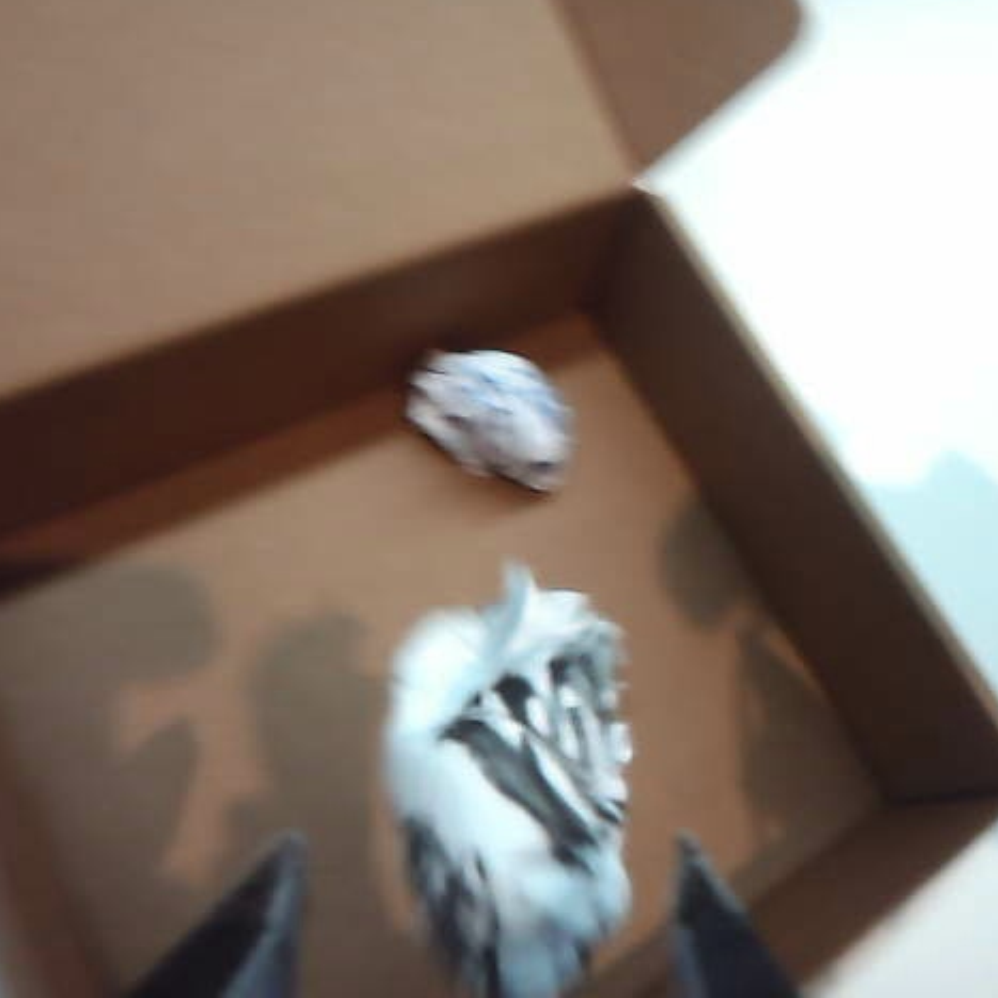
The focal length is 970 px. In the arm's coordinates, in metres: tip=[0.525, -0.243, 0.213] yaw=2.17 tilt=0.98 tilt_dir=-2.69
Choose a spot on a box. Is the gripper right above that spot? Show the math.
Box: at (195, 206)
Going straight down, the gripper lands at: (386, 924)
Error right in the picture ≈ -0.063 m
Error up in the picture ≈ 0.144 m
Picture right, in the arm's axes = (cos(yaw), sin(yaw)) = (cos(2.17), sin(2.17)) = (-0.564, 0.826)
Picture up, in the arm's axes = (-sin(yaw), cos(yaw)) = (-0.826, -0.564)
Move = error right × picture right + error up × picture up = -0.063 × (-0.564, 0.826) + 0.144 × (-0.826, -0.564) = (-0.083, -0.133) m
Goal = tip + move = (0.525, -0.243) + (-0.083, -0.133) = (0.442, -0.376) m
Distance to move = √((-0.083)² + (-0.133)²) = 0.157 m
Lined up (within 0.02 m)? 0.157 ≥ 0.02, so no
